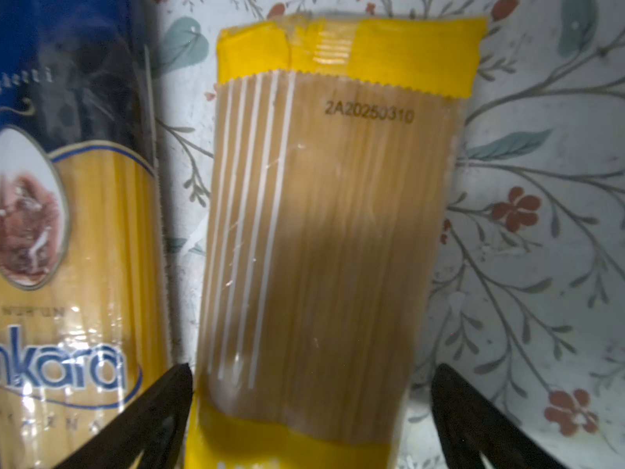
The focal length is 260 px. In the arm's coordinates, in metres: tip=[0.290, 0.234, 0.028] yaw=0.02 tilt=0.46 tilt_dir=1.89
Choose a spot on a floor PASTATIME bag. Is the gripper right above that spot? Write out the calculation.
Floor PASTATIME bag: pixel (323, 244)
Spot straight below the gripper: (309, 378)
Offset right in the picture ≈ 0.007 m
Offset up in the picture ≈ 0.046 m
Picture right, in the arm's axes = (cos(yaw), sin(yaw)) = (cos(0.02), sin(0.02)) = (1.000, 0.020)
Picture up, in the arm's axes = (-sin(yaw), cos(yaw)) = (-0.020, 1.000)
Move = offset right × picture right + offset up × picture up = 0.007 × (1.000, 0.020) + 0.046 × (-0.020, 1.000) = (0.006, 0.046) m
New position = tip + move = (0.290, 0.234) + (0.006, 0.046) = (0.296, 0.280) m
Distance to move = √(0.006² + 0.046²) = 0.046 m
Lined up (within 0.02 m)? 0.046 ≥ 0.02, so no
